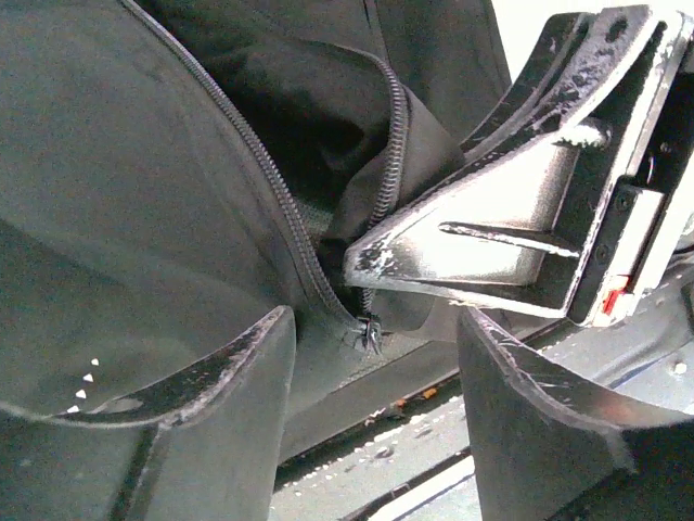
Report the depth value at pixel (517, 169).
Pixel (517, 169) has a depth from the camera of 15.0 centimeters.
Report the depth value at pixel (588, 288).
Pixel (588, 288) has a depth from the camera of 15.4 centimeters.
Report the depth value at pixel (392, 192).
Pixel (392, 192) has a depth from the camera of 14.3 centimeters.
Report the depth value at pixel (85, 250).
Pixel (85, 250) has a depth from the camera of 24.4 centimeters.
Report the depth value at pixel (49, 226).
Pixel (49, 226) has a depth from the camera of 23.6 centimeters.
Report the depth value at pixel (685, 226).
Pixel (685, 226) has a depth from the camera of 16.1 centimeters.
